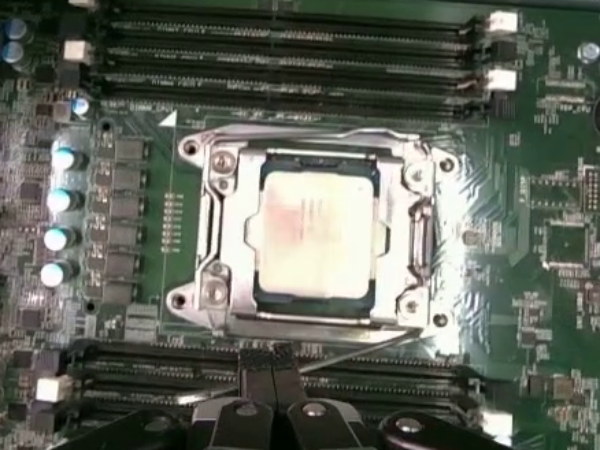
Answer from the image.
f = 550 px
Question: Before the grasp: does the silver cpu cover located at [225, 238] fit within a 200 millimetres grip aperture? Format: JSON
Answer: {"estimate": true}

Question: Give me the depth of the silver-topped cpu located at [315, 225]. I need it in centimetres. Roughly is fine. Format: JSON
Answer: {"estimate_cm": 19}

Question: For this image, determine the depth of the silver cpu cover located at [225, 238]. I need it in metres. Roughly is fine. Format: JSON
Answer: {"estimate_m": 0.19}

